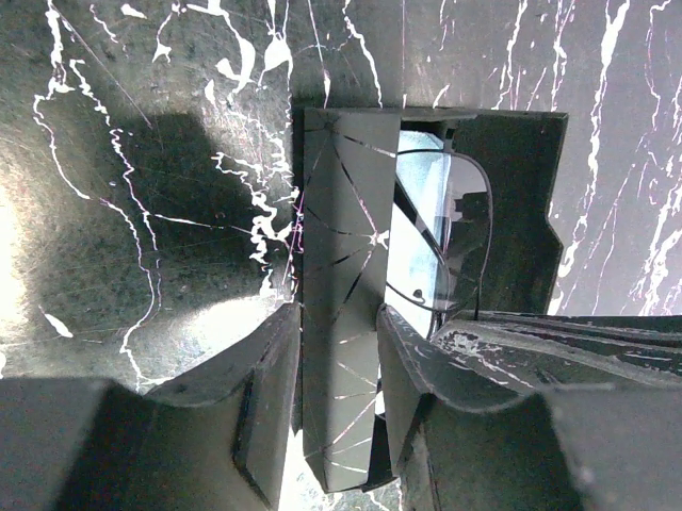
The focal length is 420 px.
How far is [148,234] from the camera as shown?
13.0 centimetres

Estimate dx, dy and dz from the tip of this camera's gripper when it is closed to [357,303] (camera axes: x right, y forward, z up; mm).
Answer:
(7, -4, 4)

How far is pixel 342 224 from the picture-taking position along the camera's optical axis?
0.435 feet

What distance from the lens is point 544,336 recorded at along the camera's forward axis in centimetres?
13.5

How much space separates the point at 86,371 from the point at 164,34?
4.25 inches

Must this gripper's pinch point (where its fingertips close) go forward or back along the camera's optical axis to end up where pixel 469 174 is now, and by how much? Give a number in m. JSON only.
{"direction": "forward", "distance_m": 0.022}

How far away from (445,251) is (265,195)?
0.267 ft

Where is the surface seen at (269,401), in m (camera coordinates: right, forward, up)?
(-0.017, 0.094, -0.032)

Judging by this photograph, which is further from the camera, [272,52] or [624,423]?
[272,52]

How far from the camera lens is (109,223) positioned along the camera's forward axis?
0.405 feet

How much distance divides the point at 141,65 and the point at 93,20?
0.014 m

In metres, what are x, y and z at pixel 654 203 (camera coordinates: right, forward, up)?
(0.218, 0.286, 0.039)

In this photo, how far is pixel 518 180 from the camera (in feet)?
0.572

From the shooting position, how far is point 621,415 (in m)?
0.032

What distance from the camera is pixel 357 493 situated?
0.239m

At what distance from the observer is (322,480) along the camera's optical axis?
0.181 meters

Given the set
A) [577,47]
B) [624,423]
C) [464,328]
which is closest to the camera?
[624,423]

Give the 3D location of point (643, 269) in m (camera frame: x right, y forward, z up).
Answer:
(0.231, 0.316, -0.008)

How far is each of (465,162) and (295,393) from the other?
0.124 meters

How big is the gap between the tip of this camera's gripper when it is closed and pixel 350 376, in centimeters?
2.7

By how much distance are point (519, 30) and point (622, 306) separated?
0.247 m

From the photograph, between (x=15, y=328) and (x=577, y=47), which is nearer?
(x=15, y=328)

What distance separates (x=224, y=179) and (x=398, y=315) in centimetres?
7.1

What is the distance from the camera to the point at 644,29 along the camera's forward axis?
0.695 feet

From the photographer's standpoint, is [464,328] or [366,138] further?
[464,328]

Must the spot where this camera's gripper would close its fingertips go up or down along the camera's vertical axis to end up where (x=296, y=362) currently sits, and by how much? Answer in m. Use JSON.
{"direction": "down", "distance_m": 0.019}

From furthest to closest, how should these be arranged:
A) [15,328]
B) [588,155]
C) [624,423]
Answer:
[588,155]
[15,328]
[624,423]
